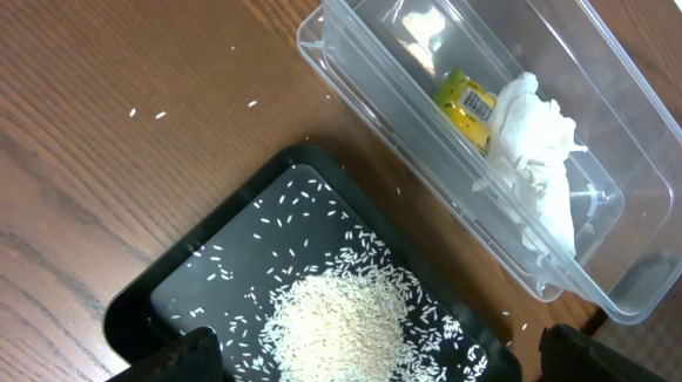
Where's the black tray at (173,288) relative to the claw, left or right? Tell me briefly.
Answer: I'm going with left.
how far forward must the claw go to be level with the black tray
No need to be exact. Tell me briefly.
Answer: Close to 156 mm.
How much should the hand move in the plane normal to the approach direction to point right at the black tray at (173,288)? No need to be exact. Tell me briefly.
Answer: The gripper should go 152 mm left and 103 mm down.
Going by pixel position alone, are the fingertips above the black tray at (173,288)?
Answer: No.
